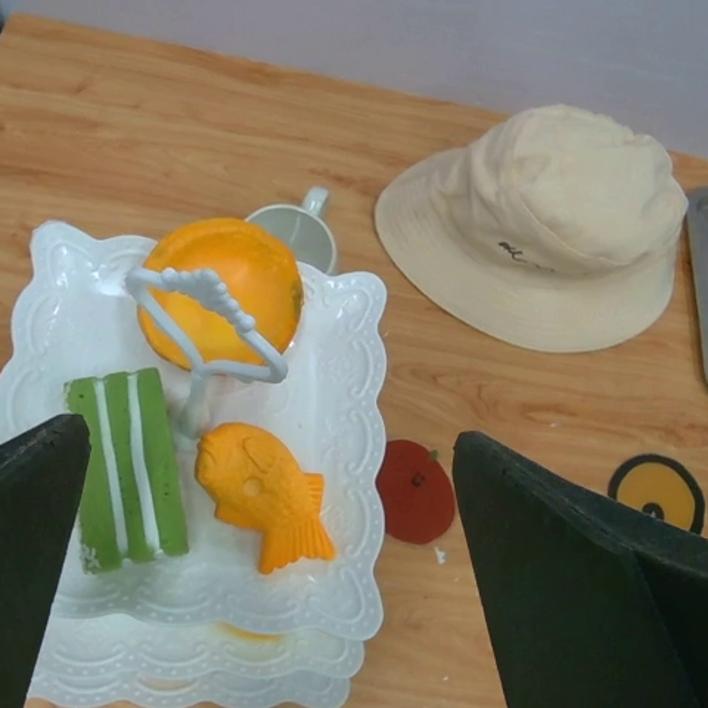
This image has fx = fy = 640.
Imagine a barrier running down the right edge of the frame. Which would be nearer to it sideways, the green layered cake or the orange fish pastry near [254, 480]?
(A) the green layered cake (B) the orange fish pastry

B

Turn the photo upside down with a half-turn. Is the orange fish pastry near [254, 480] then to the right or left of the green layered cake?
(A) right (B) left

B

